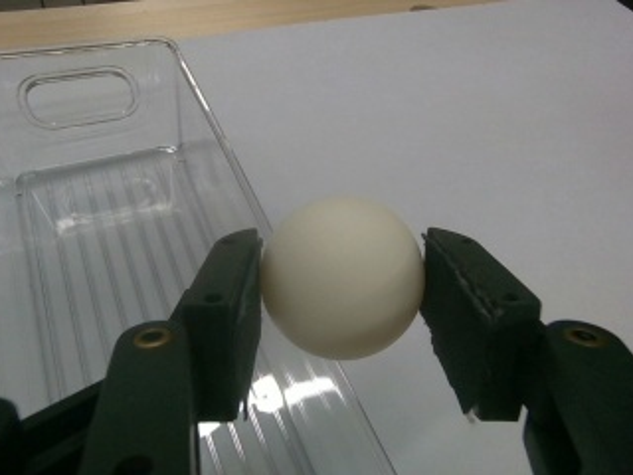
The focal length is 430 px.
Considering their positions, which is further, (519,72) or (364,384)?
(519,72)

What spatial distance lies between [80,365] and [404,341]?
15.7 centimetres

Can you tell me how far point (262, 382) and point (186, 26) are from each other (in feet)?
1.060

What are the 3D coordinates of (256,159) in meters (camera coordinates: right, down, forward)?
(-0.039, -0.051, 0.278)

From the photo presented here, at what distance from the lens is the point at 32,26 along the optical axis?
34.2 cm

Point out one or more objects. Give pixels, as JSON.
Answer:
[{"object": "white ball", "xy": [341, 274]}, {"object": "clear plastic tray", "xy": [62, 238]}]

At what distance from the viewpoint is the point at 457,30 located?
1.383 feet

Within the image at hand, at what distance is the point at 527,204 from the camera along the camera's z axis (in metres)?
0.301

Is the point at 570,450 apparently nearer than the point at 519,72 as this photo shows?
Yes

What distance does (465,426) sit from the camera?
206 mm

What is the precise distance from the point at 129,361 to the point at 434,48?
406 millimetres

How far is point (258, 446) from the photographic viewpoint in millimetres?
184

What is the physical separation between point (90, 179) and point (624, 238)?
1.144 feet

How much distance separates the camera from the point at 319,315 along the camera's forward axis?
3.42 inches

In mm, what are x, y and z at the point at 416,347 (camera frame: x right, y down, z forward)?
(51, 57, 224)

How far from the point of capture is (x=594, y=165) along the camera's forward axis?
0.340 metres

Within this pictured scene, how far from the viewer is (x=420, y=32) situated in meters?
0.407

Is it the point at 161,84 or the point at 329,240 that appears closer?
the point at 329,240
